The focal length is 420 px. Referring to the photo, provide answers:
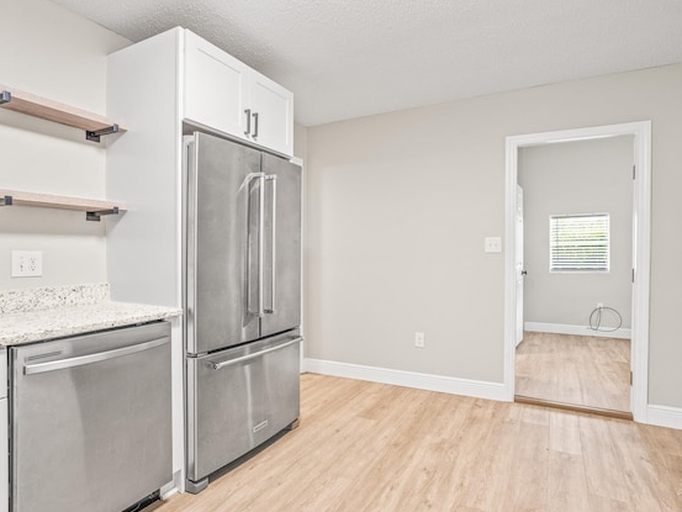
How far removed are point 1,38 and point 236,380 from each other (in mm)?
1942

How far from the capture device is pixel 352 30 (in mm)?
2372

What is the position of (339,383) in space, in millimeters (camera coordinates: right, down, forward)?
(-9, 1155, 3784)

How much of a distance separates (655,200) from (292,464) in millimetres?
2894

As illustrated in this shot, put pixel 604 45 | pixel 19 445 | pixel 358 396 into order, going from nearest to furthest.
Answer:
1. pixel 19 445
2. pixel 604 45
3. pixel 358 396

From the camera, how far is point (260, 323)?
7.90 feet

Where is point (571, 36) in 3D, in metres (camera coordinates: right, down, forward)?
(1.35, -1.28, 2.41)

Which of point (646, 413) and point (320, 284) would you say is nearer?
point (646, 413)

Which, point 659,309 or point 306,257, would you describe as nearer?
point 659,309

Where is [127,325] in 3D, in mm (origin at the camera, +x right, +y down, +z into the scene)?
(-915, 297, 1815)

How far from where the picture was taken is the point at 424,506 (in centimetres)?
193

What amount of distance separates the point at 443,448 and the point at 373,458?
1.47ft

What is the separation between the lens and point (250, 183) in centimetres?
231

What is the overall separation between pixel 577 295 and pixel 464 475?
4723 mm

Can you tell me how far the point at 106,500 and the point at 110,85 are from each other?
2.02 meters

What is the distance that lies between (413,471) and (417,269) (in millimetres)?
1766

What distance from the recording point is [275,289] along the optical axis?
252cm

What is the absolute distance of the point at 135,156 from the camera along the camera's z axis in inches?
86.4

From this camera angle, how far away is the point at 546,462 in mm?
2318

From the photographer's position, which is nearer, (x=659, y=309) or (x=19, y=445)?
(x=19, y=445)

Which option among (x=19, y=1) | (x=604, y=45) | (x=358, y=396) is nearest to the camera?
(x=19, y=1)

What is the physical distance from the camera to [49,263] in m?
2.08

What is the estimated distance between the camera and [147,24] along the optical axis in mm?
2304
